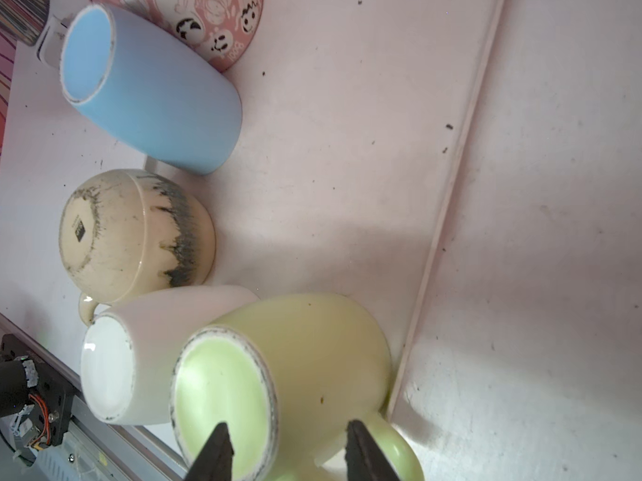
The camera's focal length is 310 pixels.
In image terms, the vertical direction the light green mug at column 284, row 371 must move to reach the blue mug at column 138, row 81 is up.
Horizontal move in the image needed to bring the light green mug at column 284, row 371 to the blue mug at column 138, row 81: left.
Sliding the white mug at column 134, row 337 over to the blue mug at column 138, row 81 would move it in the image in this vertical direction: up.
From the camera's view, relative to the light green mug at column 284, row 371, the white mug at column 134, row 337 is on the left.
